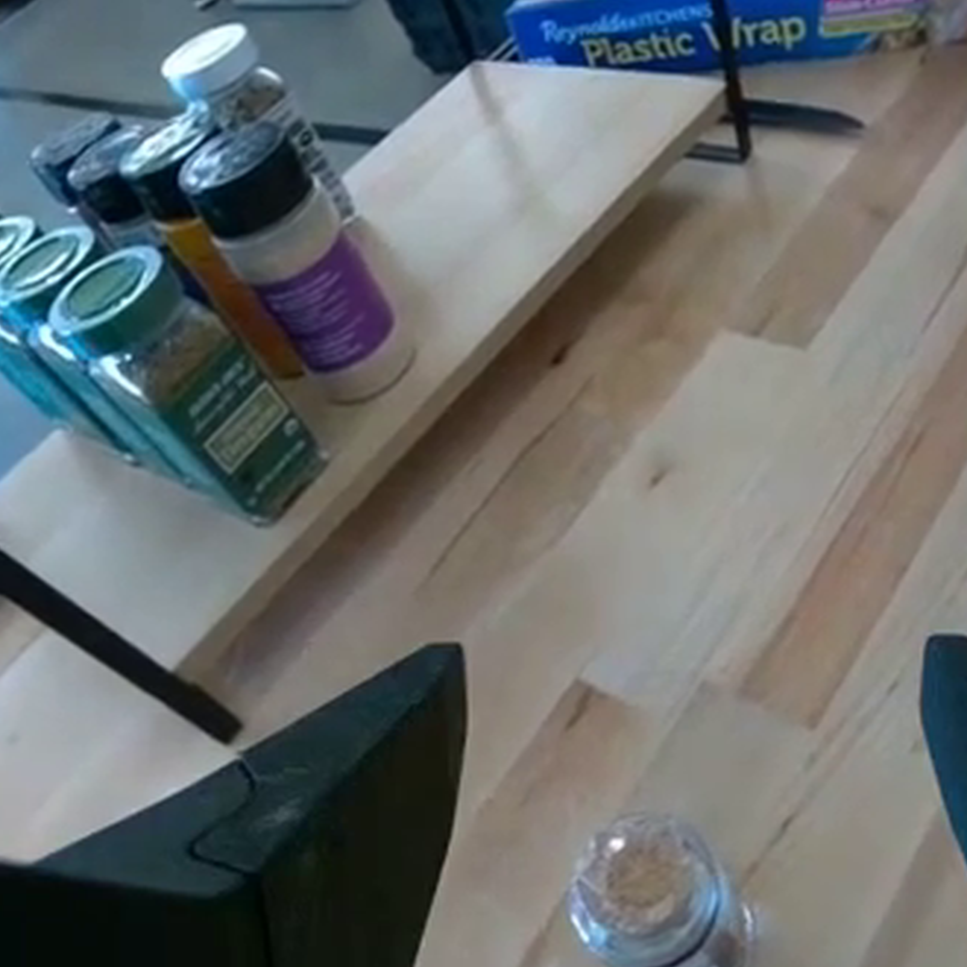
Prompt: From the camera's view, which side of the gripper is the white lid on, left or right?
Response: left

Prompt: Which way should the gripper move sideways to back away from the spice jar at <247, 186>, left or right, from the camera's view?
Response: right

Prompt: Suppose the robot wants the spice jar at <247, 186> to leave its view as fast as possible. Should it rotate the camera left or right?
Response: right

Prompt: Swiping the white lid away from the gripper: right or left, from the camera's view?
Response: left

